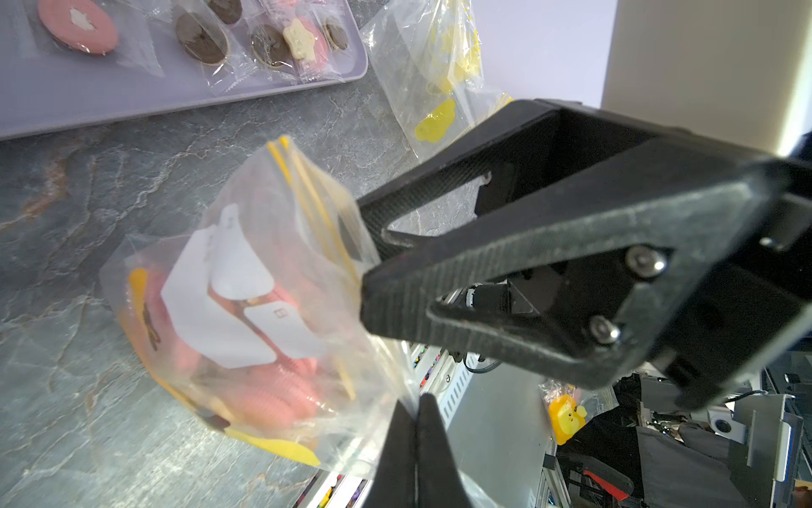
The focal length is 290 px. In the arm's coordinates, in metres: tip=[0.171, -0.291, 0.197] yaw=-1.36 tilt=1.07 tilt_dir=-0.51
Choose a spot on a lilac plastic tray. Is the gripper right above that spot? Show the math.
Lilac plastic tray: at (80, 101)
Going straight down, the gripper lands at: (219, 368)
Error right in the picture: about -0.094 m
Error up in the picture: about 0.146 m
Picture right, in the arm's axes = (cos(yaw), sin(yaw)) = (cos(-1.36), sin(-1.36)) = (0.209, -0.978)
Picture up, in the arm's axes = (-sin(yaw), cos(yaw)) = (0.978, 0.209)
Move = error right * picture right + error up * picture up = -0.094 * (0.209, -0.978) + 0.146 * (0.978, 0.209) = (0.123, 0.122) m
Target = tip + move = (0.171, -0.291) + (0.123, 0.122) = (0.294, -0.169) m
Distance to move = sqrt(0.123^2 + 0.122^2) = 0.173 m
Lined up (within 0.02 m)? 0.173 >= 0.02, so no
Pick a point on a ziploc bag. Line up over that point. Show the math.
Ziploc bag: at (421, 39)
Going straight down, the gripper lands at: (219, 368)
Error right in the picture: about 0.138 m
Error up in the picture: about 0.335 m
Picture right, in the arm's axes = (cos(yaw), sin(yaw)) = (cos(-1.36), sin(-1.36)) = (0.209, -0.978)
Picture up, in the arm's axes = (-sin(yaw), cos(yaw)) = (0.978, 0.209)
Move = error right * picture right + error up * picture up = 0.138 * (0.209, -0.978) + 0.335 * (0.978, 0.209) = (0.356, -0.065) m
Target = tip + move = (0.171, -0.291) + (0.356, -0.065) = (0.527, -0.356) m
Distance to move = sqrt(0.356^2 + (-0.065)^2) = 0.362 m
Already lined up (within 0.02 m)? 0.362 >= 0.02, so no
